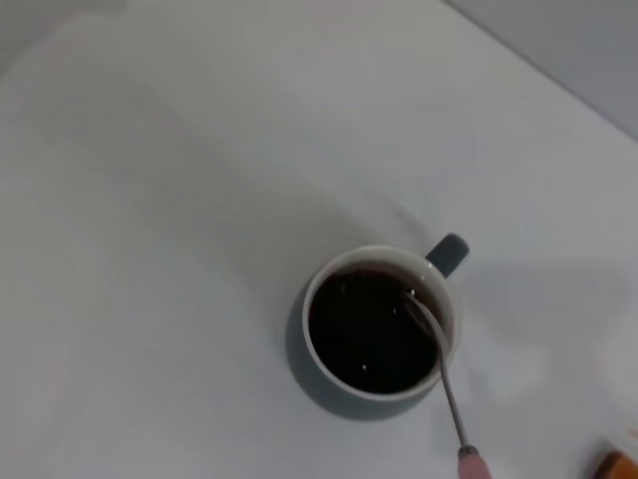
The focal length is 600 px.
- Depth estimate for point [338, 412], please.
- 36.3 centimetres
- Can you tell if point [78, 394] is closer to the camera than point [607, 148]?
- Yes
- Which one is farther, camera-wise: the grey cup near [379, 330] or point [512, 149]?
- Point [512, 149]
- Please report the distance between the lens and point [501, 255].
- 40.8 centimetres
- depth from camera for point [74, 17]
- 44.6 centimetres
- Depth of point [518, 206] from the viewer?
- 42.2 centimetres
